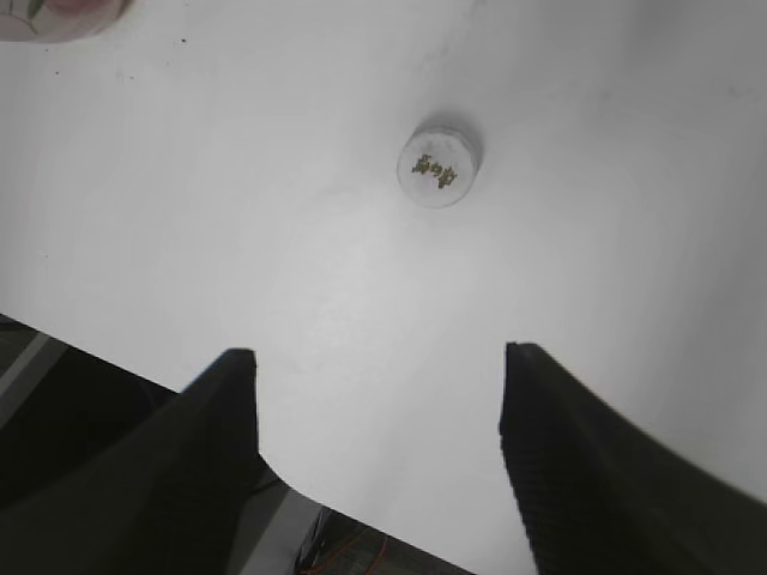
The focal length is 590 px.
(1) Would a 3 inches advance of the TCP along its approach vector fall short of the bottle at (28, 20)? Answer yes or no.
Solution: yes
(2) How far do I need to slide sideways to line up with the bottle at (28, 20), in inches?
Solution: left 4.4 inches
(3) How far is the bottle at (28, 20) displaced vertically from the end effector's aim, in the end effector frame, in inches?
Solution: up 2.6 inches
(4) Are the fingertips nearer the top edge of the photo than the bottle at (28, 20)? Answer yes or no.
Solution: no
